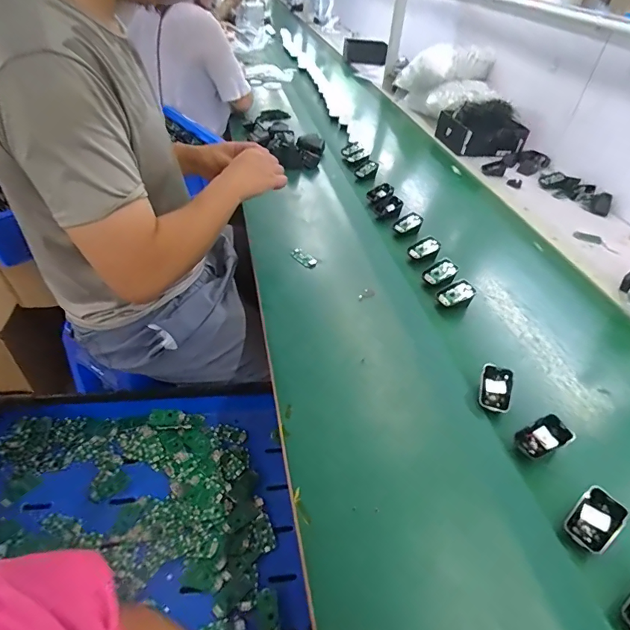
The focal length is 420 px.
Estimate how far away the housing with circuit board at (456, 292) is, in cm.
79.6
